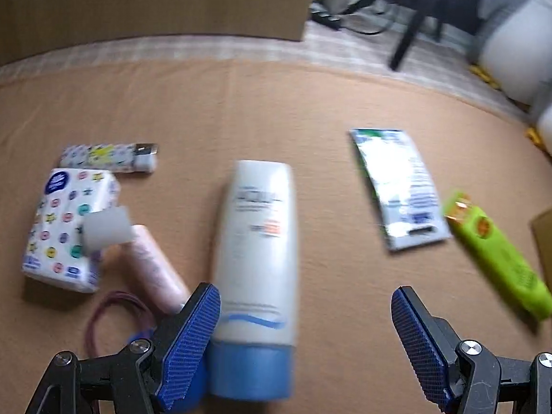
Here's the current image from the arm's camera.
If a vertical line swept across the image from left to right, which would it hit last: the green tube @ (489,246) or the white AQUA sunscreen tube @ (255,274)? the green tube
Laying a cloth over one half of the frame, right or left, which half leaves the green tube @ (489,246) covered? right
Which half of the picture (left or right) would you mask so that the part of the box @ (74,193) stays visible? right
